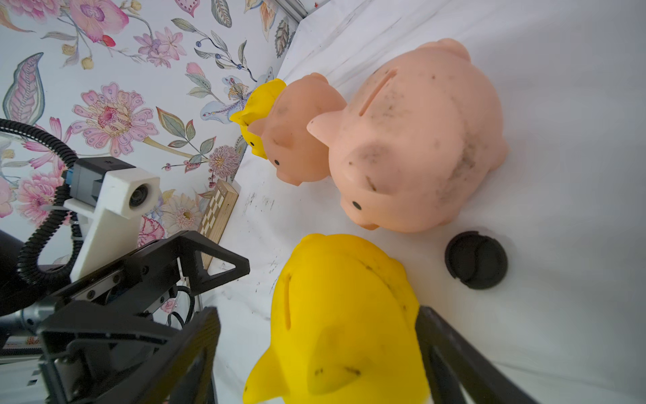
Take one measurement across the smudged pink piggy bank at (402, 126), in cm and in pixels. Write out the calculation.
True size ≈ 9.3 cm
Edges: (367, 78), (461, 206)
Size in pixels = √((461 − 367)² + (206 − 78)²) = 159 px
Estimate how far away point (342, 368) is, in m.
0.10
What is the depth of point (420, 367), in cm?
11.7
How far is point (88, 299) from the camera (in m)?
0.16
